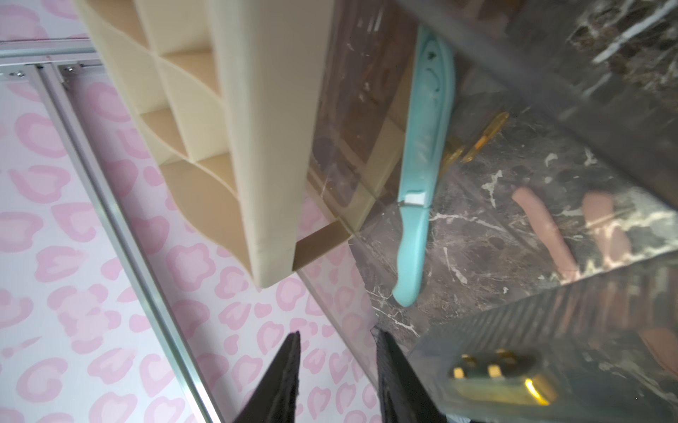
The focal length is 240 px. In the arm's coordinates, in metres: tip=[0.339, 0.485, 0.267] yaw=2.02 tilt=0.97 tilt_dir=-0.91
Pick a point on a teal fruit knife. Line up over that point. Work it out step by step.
Teal fruit knife: pixel (432, 96)
Where the gripper would land: (570, 171)
Gap right in the image ~ -0.034 m
Gap up in the image ~ 0.073 m
Image right, in the arm's axes = (cos(yaw), sin(yaw)) = (cos(2.02), sin(2.02)) = (-0.434, 0.901)
Image up, in the arm's axes = (-sin(yaw), cos(yaw)) = (-0.901, -0.434)
Move = gap right * image right + gap up * image up = -0.034 * (-0.434, 0.901) + 0.073 * (-0.901, -0.434) = (-0.051, -0.062) m
Goal = tip + move = (0.339, 0.485) + (-0.051, -0.062) = (0.288, 0.423) m
Distance to move = sqrt((-0.051)**2 + (-0.062)**2) = 0.080 m
Lined up before moving (within 0.02 m)? 0.080 >= 0.02, so no
